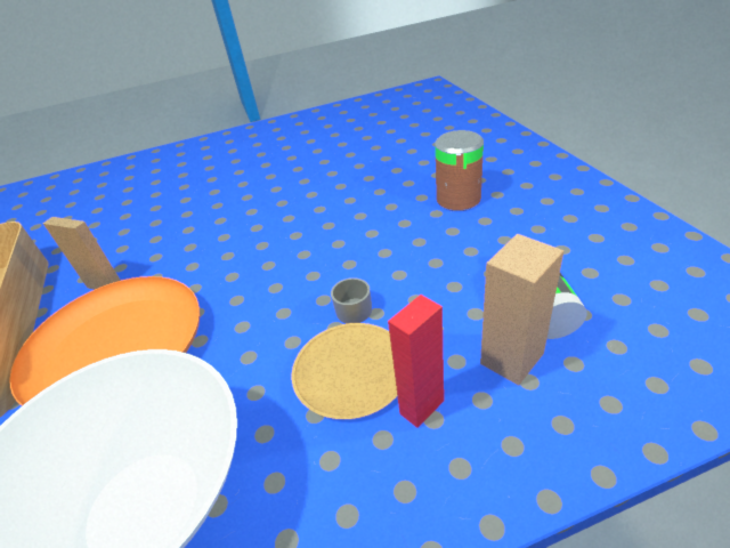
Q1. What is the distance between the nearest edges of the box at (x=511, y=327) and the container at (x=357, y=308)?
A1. 15.4 centimeters

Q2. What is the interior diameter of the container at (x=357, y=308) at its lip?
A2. 4.5 centimeters

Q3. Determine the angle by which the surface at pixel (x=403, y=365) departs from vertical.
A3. 0 deg

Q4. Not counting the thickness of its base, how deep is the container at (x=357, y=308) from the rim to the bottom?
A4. 3.4 centimeters

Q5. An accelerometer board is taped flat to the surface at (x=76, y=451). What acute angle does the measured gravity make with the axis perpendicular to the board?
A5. 53 deg

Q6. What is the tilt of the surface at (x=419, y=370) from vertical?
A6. 0 deg

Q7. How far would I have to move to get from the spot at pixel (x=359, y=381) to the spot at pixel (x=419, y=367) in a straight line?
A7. 12.5 centimeters

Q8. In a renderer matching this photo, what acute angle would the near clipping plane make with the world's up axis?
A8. 40 deg

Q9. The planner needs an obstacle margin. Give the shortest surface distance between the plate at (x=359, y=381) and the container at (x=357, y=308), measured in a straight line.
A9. 0.7 centimeters

